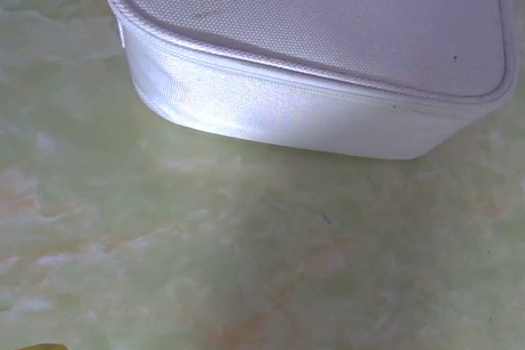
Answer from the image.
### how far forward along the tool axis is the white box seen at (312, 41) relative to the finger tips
16.2 centimeters

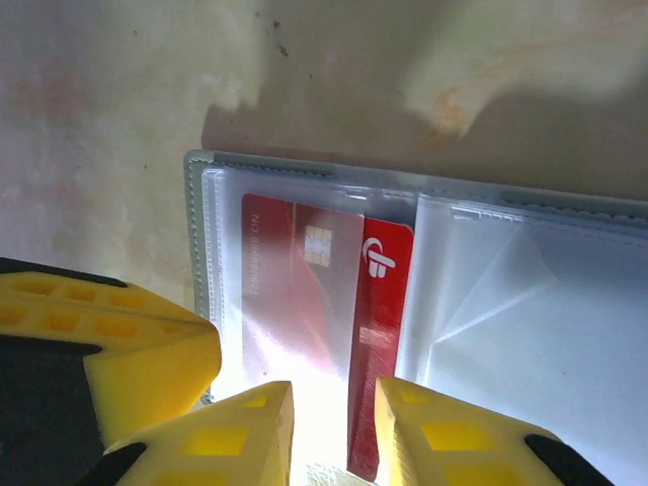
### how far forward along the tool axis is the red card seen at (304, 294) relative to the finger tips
3.1 centimeters

